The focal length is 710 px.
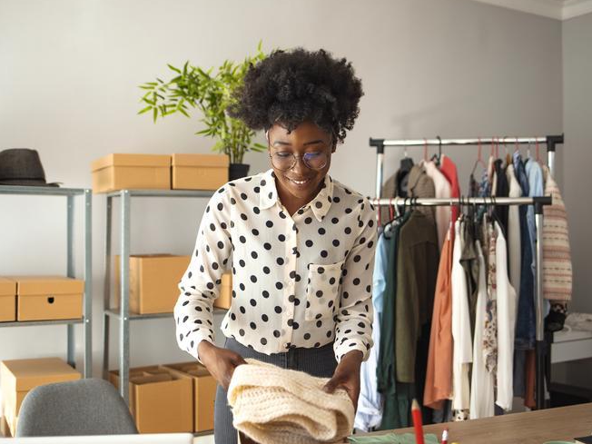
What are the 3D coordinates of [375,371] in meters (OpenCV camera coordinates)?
(0.37, 0.70, 3.32)

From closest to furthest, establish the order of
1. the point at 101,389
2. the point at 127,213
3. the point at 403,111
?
the point at 101,389, the point at 127,213, the point at 403,111

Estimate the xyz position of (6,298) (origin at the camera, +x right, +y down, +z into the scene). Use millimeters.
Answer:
(-1160, 306, 2850)

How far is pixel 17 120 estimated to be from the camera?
10.9 ft

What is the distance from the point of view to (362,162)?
4.35 meters

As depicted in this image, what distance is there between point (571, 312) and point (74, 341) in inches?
141

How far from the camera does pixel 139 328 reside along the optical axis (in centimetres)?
360

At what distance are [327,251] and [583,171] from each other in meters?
3.96

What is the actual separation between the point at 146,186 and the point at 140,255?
50cm

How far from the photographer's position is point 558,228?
375 cm

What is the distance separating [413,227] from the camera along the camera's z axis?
3.49m

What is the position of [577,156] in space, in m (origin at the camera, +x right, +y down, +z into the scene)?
(2.09, -0.49, 5.25)

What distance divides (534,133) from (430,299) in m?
2.24

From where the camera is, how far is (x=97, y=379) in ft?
6.17

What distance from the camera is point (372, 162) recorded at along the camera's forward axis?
4387 mm

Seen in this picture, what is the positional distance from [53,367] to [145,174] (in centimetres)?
91

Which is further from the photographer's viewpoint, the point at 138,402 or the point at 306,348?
the point at 138,402

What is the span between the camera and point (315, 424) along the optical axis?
122 centimetres

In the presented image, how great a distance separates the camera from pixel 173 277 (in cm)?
319

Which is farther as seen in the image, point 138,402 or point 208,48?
point 208,48

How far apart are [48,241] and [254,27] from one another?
161 cm

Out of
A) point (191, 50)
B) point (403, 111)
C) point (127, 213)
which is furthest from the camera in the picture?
point (403, 111)

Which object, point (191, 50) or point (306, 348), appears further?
point (191, 50)
